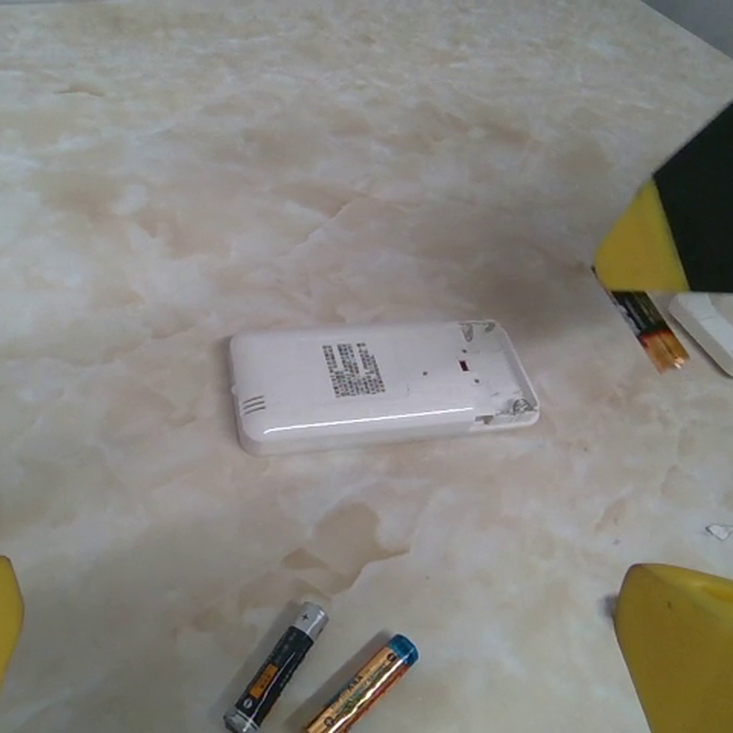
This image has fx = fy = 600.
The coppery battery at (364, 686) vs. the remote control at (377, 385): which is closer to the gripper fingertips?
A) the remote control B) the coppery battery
B
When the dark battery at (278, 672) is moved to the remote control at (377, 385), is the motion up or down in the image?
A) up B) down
A
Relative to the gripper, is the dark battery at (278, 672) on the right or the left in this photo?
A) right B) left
B
